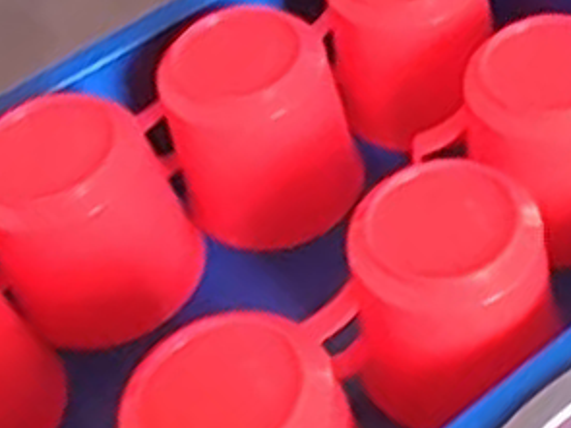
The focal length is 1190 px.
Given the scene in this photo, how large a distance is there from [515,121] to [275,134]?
0.091 metres

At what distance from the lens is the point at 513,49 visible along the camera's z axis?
43.2 cm

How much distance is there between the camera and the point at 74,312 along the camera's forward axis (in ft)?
1.516

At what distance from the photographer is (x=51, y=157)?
1.464 ft

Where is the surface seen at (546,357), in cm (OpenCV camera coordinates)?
(8.0, 4.4, 36.2)

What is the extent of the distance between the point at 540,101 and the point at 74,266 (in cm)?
17.8

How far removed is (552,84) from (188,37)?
145mm

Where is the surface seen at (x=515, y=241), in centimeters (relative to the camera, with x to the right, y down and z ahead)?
(7.4, 0.9, 37.6)

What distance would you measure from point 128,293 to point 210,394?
0.335 feet

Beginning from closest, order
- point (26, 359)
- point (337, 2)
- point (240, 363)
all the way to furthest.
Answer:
point (240, 363) < point (26, 359) < point (337, 2)

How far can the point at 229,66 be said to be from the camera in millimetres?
458

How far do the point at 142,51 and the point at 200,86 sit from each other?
5.1 centimetres

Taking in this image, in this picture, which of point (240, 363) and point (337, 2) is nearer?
point (240, 363)

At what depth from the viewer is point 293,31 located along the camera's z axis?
461mm

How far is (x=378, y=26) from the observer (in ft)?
1.545

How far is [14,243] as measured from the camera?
0.438 m

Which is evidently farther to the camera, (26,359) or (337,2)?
(337,2)

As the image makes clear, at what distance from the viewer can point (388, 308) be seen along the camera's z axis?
1.274 feet

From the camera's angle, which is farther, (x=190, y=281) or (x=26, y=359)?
(x=190, y=281)

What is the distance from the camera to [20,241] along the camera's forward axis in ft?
1.435

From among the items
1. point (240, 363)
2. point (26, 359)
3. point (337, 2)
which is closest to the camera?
point (240, 363)

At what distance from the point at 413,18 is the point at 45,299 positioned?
6.88 inches

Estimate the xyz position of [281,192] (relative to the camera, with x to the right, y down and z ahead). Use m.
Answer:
(-0.001, -0.008, 0.465)
